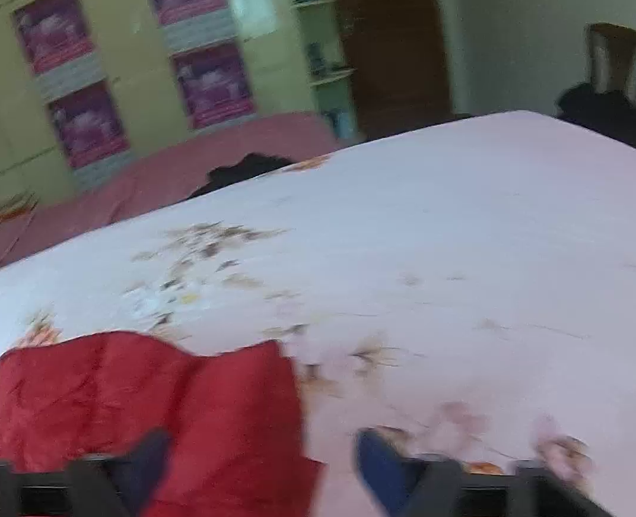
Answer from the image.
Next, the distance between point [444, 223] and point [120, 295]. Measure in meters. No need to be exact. 0.40 m
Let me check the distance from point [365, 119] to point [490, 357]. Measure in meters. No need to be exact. 2.99 m
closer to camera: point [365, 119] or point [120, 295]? point [120, 295]
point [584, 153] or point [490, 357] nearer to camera point [490, 357]
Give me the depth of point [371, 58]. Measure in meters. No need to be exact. 2.90 m
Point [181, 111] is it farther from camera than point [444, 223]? yes
